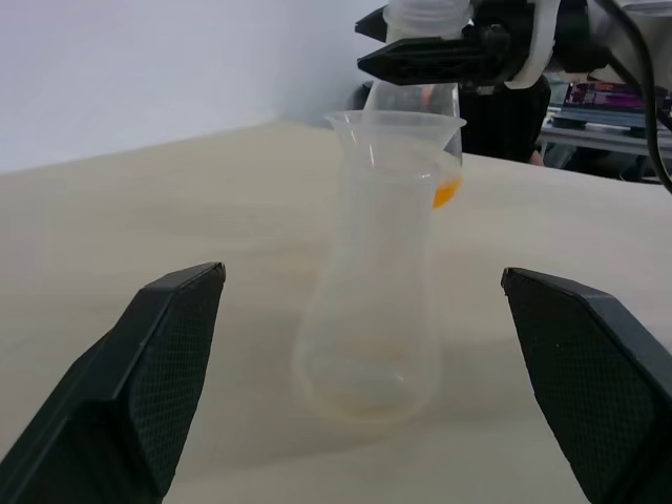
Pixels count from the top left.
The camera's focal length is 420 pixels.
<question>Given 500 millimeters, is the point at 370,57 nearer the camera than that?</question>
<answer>yes</answer>
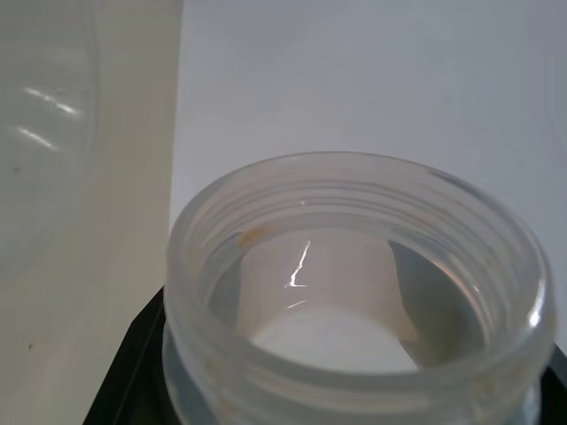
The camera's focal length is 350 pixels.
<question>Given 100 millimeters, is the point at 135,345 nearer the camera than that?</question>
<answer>yes</answer>
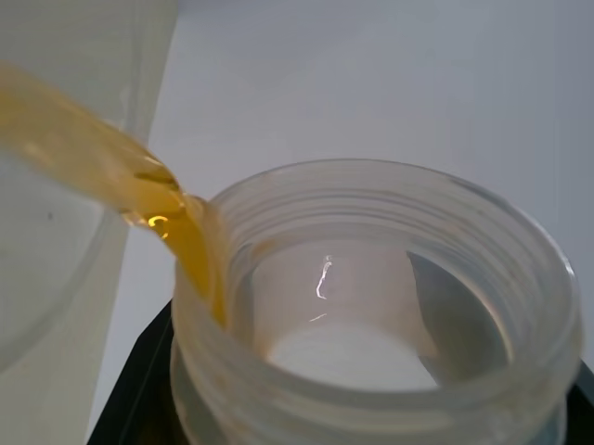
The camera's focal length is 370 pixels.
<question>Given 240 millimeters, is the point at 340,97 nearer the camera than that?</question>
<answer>no</answer>
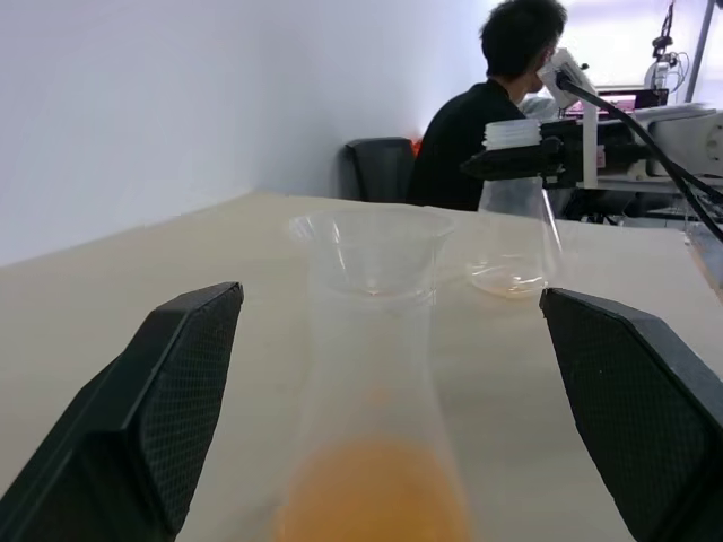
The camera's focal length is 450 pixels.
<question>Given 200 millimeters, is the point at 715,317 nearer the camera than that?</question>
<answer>no</answer>
